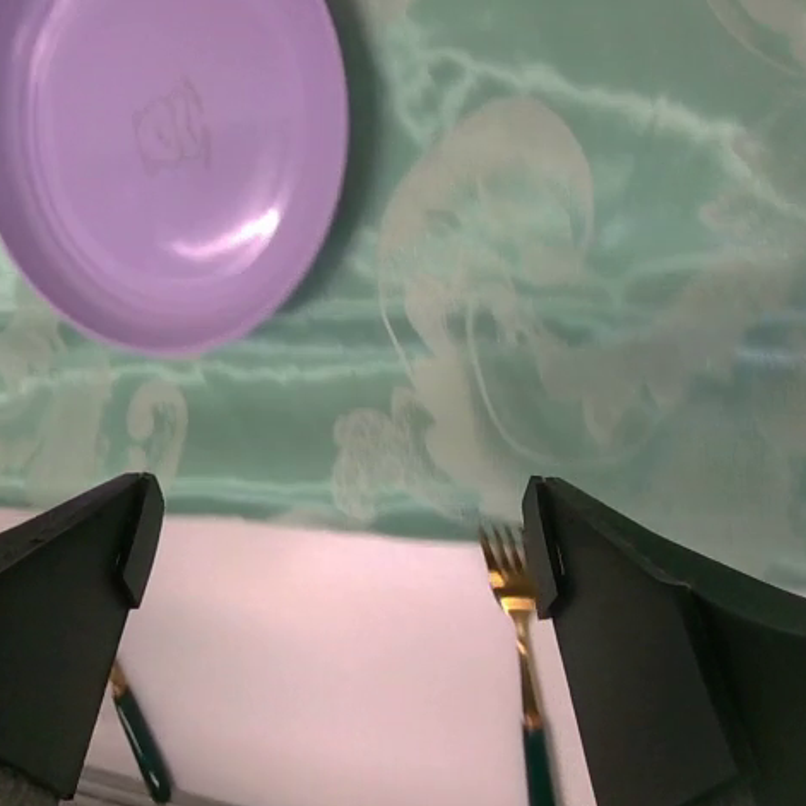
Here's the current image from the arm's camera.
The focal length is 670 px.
Operator: Counting everything to the gripper's left as seen by the camera, is the dark green handle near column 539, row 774 one of the things counted?
Robot: no
Operator: Is the dark green handle closer to the left or right edge of the photo?
Robot: right
Operator: Would turning the camera left reduce the error in centring the purple plate near column 158, row 141?
Robot: yes
